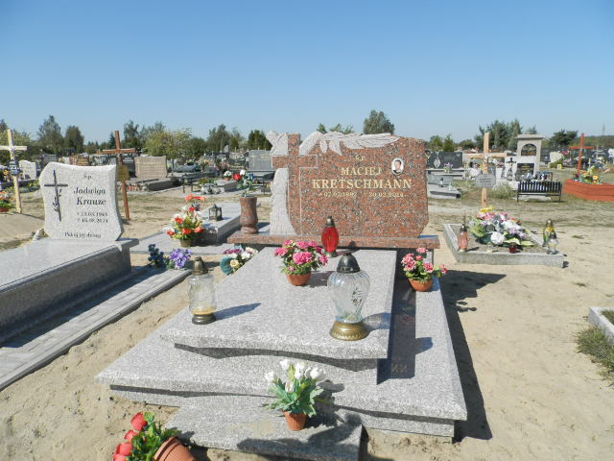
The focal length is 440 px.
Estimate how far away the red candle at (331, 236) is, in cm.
358.7
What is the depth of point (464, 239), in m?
4.36
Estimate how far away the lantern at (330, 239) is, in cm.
358.7
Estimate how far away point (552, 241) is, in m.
4.21
